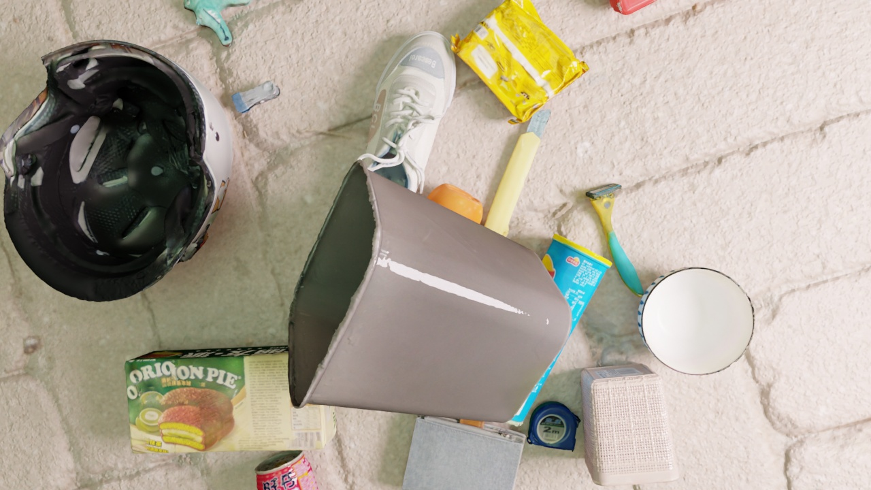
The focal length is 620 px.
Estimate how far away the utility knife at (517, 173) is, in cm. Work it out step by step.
Edge pixels: (538, 111), (495, 231)
Actual size across the line of sight ≈ 14.9 cm
Size in the image = √((538 − 495)² + (231 − 111)²) = 127 px
Distance = focal length × actual size ÷ size in the image = 620 × 14.9 ÷ 127 = 72.7 cm
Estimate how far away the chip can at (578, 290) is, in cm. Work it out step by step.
Edge pixels: (599, 254), (509, 424)
Actual size across the line of sight ≈ 21.7 cm
Size in the image = √((599 − 509)² + (424 − 254)²) = 192 px
Distance = focal length × actual size ÷ size in the image = 620 × 21.7 ÷ 192 = 70.1 cm
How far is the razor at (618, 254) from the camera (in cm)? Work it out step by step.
Edge pixels: (613, 183), (637, 295)
Actual size across the line of sight ≈ 13.1 cm
Size in the image = √((637 − 613)² + (295 − 183)²) = 115 px
Distance = focal length × actual size ÷ size in the image = 620 × 13.1 ÷ 115 = 70.6 cm
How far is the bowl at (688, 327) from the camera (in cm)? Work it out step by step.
Edge pixels: (637, 320), (754, 320)
Actual size across the line of sight ≈ 12.9 cm
Size in the image = 754 − 637 = 117 px
Distance = focal length × actual size ÷ size in the image = 620 × 12.9 ÷ 117 = 68.4 cm
